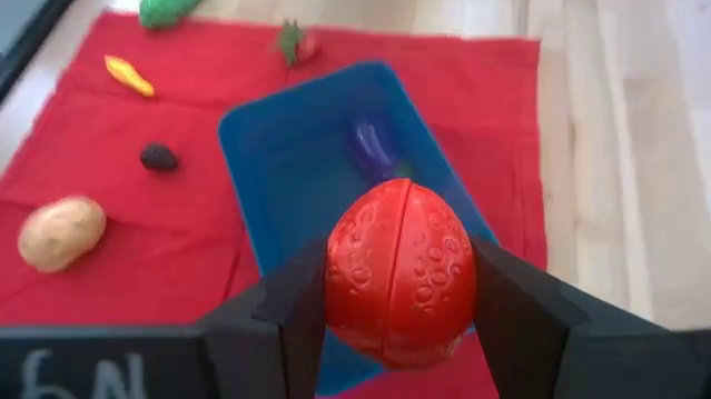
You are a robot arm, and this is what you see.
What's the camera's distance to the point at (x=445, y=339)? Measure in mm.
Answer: 90mm.
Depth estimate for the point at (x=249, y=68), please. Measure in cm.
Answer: 34.5cm.
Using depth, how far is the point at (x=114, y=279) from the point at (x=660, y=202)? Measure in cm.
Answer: 42.1cm.
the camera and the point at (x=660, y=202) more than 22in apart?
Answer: No.
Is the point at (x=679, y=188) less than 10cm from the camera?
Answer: No.
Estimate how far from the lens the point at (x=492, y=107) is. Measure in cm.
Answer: 31.5cm.
